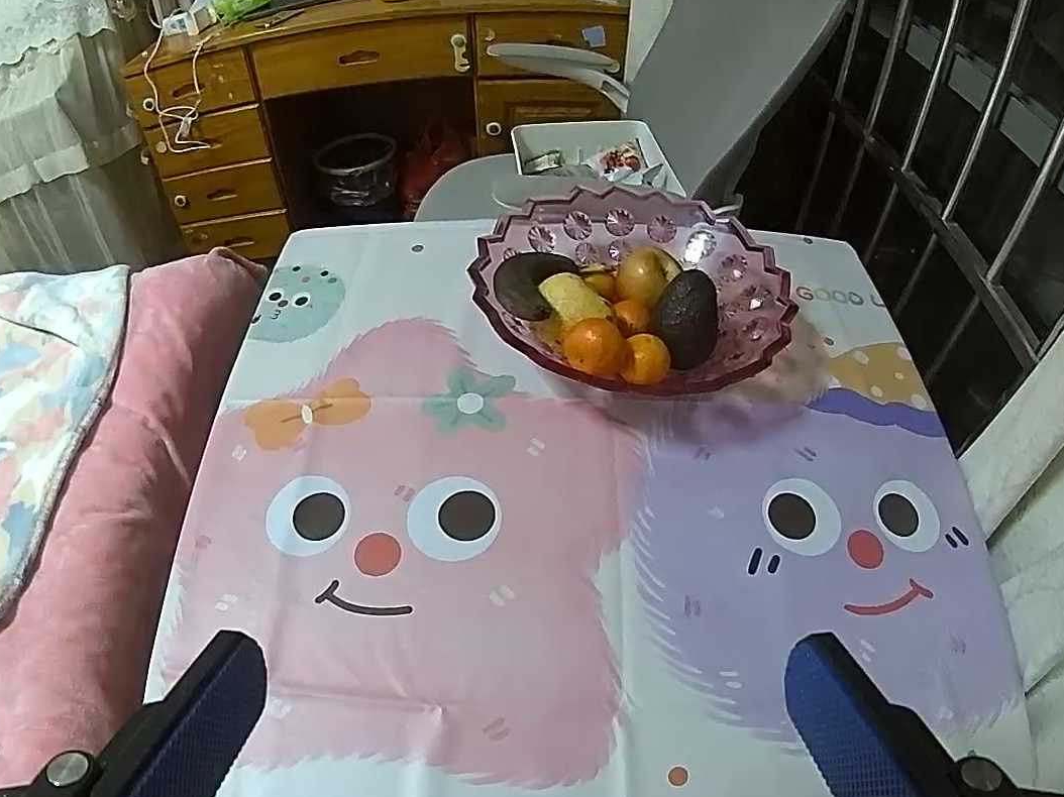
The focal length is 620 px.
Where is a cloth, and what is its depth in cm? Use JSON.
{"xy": [481, 586], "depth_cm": 41.4}
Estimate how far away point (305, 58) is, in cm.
107.3
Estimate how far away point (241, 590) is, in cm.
41.2
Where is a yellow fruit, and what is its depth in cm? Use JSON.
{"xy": [574, 301], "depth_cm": 46.1}
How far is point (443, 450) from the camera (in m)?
0.477
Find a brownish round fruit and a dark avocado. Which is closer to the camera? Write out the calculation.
Brownish round fruit: pixel (647, 275), depth ≈ 50.3 cm
Dark avocado: pixel (689, 318), depth ≈ 45.1 cm
Compare the depths: 45.1 < 50.3
Closer: dark avocado
